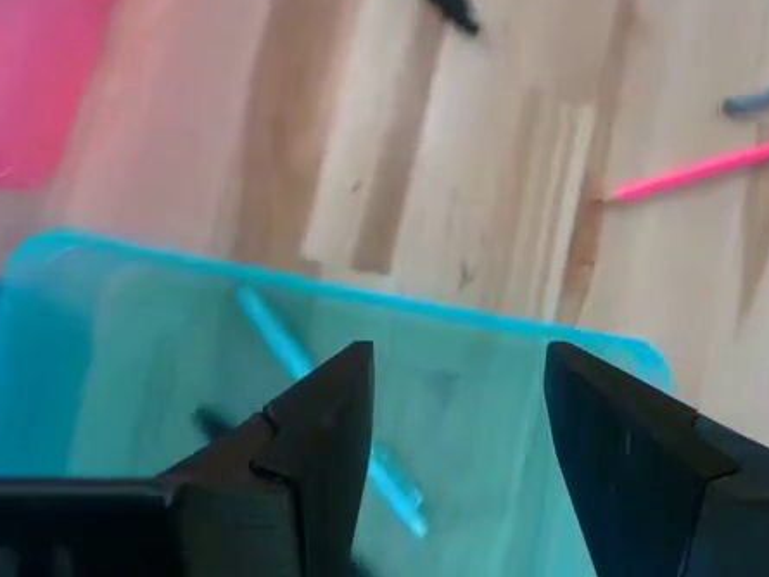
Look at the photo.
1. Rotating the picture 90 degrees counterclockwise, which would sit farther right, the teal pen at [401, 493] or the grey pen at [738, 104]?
the teal pen
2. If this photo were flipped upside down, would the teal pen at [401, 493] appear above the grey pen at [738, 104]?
yes
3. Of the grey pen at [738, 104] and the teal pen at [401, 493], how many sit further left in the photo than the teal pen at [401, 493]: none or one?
none
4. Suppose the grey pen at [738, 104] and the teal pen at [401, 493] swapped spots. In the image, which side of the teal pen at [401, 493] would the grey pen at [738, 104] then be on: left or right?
left
